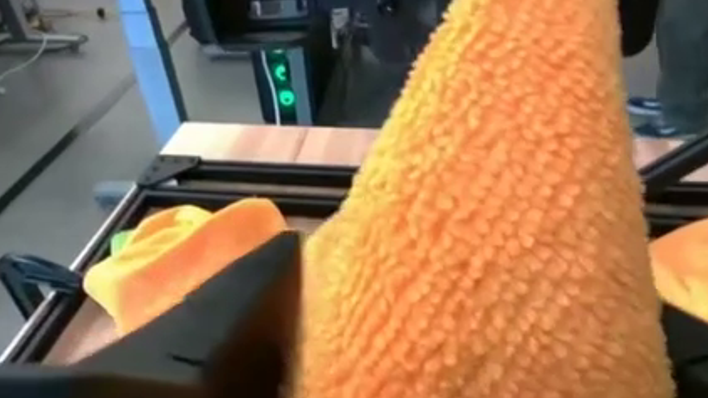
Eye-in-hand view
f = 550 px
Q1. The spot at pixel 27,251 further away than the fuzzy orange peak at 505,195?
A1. Yep

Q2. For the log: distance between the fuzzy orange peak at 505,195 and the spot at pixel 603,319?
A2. 2 cm

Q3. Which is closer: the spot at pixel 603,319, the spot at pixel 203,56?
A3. The spot at pixel 603,319

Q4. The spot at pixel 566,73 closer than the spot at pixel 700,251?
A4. Yep

